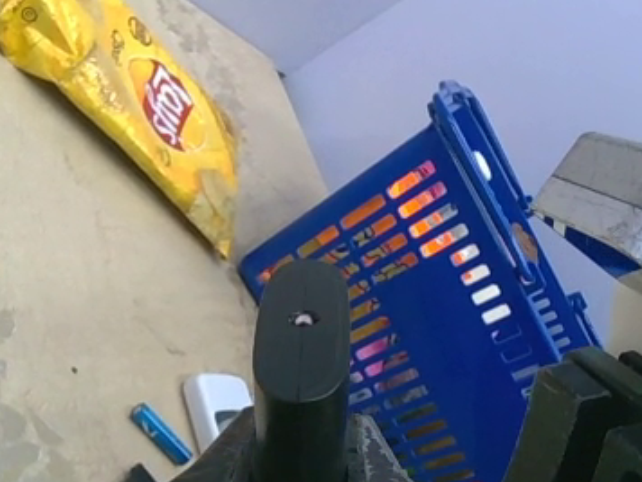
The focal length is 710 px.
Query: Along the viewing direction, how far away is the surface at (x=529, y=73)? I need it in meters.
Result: It's 0.84 m away.
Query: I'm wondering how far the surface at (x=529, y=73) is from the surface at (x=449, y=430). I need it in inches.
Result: Somewhere around 19 in.
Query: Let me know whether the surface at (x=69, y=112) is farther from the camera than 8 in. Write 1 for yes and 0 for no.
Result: 1
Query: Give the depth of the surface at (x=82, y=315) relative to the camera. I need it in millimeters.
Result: 391 mm.
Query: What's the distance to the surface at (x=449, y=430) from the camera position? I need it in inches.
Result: About 21 in from the camera.
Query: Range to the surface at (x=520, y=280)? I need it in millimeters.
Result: Depth: 481 mm.
